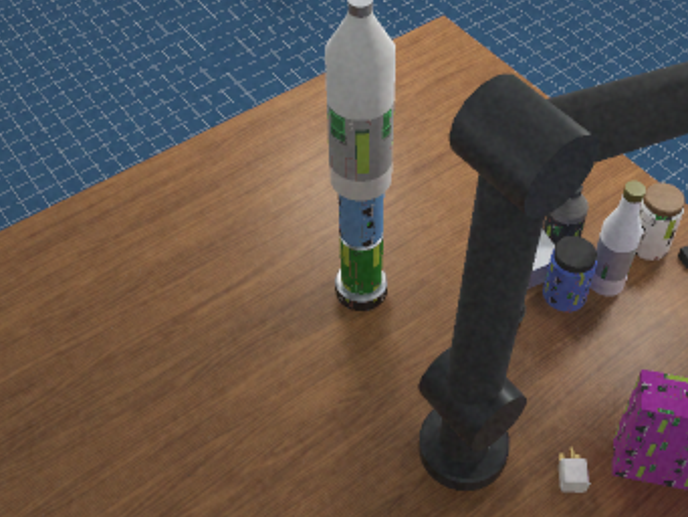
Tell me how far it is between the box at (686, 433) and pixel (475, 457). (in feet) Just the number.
1
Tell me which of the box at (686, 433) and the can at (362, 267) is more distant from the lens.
can
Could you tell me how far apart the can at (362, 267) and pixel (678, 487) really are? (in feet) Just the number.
2
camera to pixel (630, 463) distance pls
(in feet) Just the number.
4
